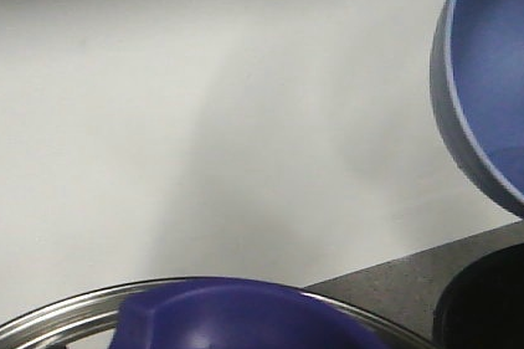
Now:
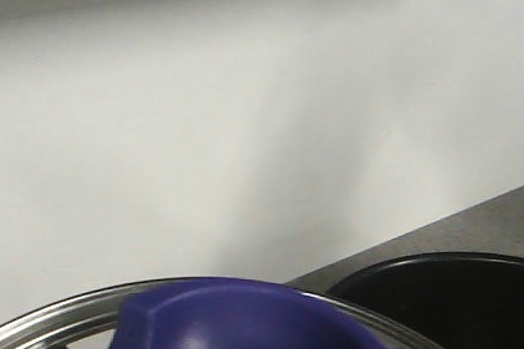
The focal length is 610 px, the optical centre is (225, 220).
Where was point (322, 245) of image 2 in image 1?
[439, 222]
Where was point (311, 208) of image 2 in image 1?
[432, 182]
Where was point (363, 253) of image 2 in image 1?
[482, 234]
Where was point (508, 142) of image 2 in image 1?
out of view
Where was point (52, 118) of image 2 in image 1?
[182, 76]
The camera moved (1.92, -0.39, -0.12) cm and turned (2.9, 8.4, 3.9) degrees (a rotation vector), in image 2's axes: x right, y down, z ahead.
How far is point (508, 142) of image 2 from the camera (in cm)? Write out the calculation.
Match in image 1: out of view, so can't triangulate
Depth by eye ≈ 62.1 cm
